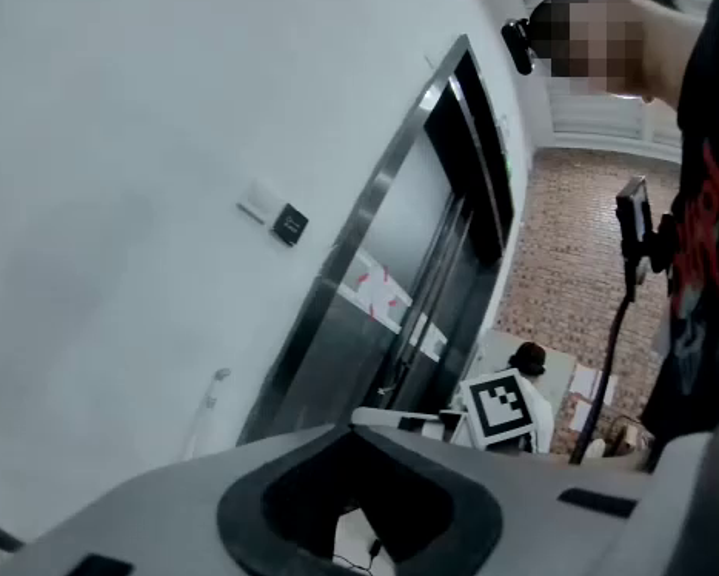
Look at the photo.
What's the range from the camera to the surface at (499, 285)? 260.1 centimeters.
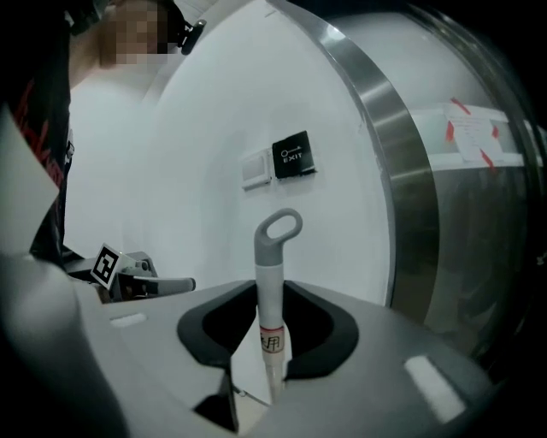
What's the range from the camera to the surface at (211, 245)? 42.9 centimeters.
